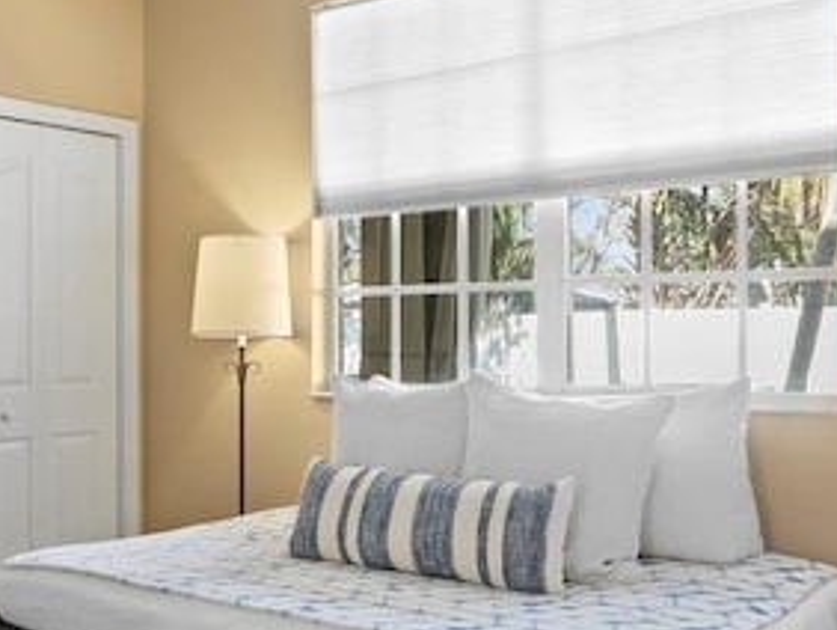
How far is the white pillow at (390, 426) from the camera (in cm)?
326.6
